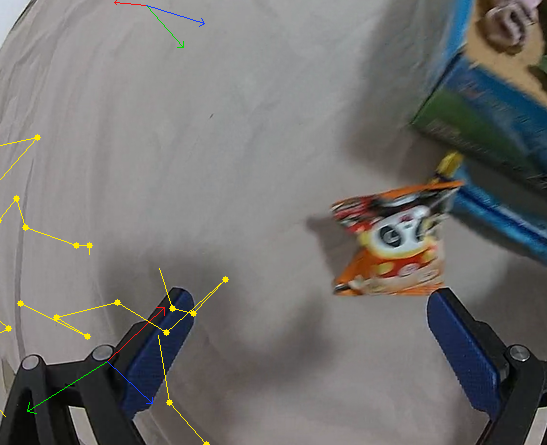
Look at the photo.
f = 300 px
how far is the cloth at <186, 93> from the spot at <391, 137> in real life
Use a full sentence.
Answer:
Measured in 3D, the distance from the spot at <391, 137> to the cloth at <186, 93> is 203 millimeters.
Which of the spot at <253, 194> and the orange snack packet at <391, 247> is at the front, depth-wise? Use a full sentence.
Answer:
Of the spot at <253, 194> and the orange snack packet at <391, 247>, the one in front from the camera's view is the orange snack packet at <391, 247>.
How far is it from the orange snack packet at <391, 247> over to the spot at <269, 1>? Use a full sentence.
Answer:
From the orange snack packet at <391, 247> to the spot at <269, 1> it is 277 millimeters.
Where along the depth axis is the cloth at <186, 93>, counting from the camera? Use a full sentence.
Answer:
In this image, the depth of the cloth at <186, 93> is roughly 275 millimeters.
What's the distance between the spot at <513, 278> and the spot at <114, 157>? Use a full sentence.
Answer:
The 3D distance between the spot at <513, 278> and the spot at <114, 157> comes to 410 millimeters.
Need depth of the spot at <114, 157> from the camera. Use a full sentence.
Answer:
From the viewpoint of this photo, the spot at <114, 157> is 279 millimeters away.
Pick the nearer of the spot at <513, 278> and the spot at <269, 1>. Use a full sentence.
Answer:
The nearer to the camera, of the spot at <513, 278> and the spot at <269, 1>, is the spot at <513, 278>.
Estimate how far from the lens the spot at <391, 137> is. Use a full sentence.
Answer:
The spot at <391, 137> is at a depth of 229 millimeters.
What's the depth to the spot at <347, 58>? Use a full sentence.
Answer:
The spot at <347, 58> has a depth from the camera of 238 millimeters.
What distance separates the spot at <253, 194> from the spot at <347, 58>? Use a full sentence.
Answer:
Measured point to point, the spot at <253, 194> and the spot at <347, 58> are 151 millimeters apart.
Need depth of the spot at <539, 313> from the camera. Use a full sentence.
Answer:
Judging by eye, the spot at <539, 313> is 196 millimeters from the camera.
